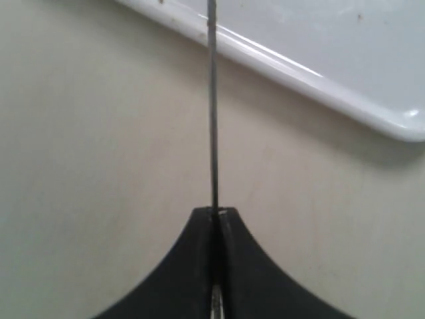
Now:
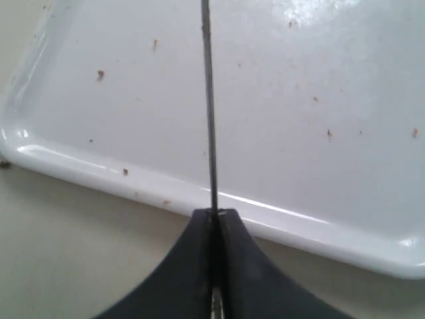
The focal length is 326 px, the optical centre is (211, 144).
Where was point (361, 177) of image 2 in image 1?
[381, 54]
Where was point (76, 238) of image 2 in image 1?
[102, 54]
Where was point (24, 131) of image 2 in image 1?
out of view
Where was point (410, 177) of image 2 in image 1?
[420, 63]
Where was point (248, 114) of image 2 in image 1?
out of view
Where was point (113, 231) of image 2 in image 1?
[142, 55]
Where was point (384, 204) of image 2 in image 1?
[395, 80]
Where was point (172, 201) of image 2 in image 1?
[206, 34]
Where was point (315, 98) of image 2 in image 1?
out of view
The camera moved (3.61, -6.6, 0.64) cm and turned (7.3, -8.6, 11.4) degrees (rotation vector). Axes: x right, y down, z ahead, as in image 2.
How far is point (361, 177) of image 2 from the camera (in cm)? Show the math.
Match in image 1: (381, 54)
Lens distortion: small
Corrected for the turn = (381, 54) rotated by (-7.3, 8.6, -11.4) degrees = (422, 53)
Shift in y = 53 - 177 = -124 px
Pixels from centre = 53 - 144 = -91 px
Depth = (focal length * move down - pixels from centre * move ahead) / shift = (326 * (-6.6) - (-91) * 0.64) / (-124) = (-2151.6 - (-58.24)) / (-124) = -2093.36 / (-124) = 16.9 cm
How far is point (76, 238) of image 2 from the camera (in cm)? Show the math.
Match in image 1: (102, 54)
Lens distortion: small
Corrected for the turn = (102, 54) rotated by (-7.3, 8.6, -11.4) degrees = (145, 117)
Shift in y = 117 - 238 = -121 px
Pixels from centre = 117 - 144 = -27 px
Depth = (focal length * move down - pixels from centre * move ahead) / shift = (326 * (-6.6) - (-27) * 0.64) / (-121) = (-2151.6 - (-17.28)) / (-121) = -2134.32 / (-121) = 17.6 cm
